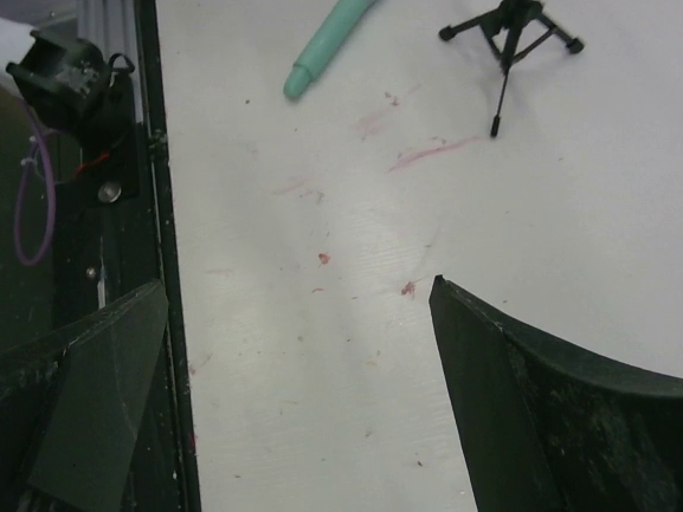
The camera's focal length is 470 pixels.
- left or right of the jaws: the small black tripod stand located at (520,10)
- right
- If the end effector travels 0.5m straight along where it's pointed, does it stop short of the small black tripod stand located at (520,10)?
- no
